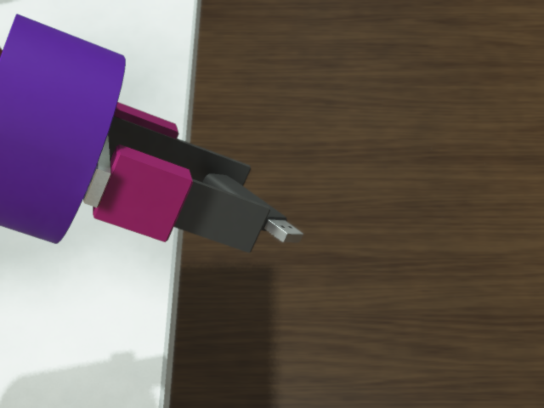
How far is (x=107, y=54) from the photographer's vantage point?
1.333ft

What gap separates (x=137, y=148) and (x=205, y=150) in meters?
0.03

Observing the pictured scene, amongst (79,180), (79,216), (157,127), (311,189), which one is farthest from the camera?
(311,189)

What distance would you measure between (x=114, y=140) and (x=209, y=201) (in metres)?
0.07

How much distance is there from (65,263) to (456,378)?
100.2 cm

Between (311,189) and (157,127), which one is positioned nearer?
(157,127)

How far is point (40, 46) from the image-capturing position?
1.273ft

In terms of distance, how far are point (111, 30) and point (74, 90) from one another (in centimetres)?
31.2

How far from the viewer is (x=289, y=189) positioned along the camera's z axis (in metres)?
1.70

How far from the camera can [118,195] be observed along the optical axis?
15.47 inches

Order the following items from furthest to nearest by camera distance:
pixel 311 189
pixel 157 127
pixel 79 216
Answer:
pixel 311 189 → pixel 79 216 → pixel 157 127

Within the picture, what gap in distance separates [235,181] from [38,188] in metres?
0.10

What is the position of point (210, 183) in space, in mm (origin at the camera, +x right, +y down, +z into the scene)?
(-27, -9, 451)

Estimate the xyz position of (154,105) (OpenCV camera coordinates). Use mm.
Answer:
(-74, -61, 632)

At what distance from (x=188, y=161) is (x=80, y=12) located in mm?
281

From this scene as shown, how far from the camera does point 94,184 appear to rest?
0.38m

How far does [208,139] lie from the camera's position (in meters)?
1.79

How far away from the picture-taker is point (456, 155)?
5.789 ft

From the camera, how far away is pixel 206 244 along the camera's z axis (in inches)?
63.77

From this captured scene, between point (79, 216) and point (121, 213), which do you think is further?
point (79, 216)

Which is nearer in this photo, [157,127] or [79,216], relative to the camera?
[157,127]

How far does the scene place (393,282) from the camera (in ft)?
5.14

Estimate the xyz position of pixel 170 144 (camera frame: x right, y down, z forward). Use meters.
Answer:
(-0.046, -0.027, 0.456)
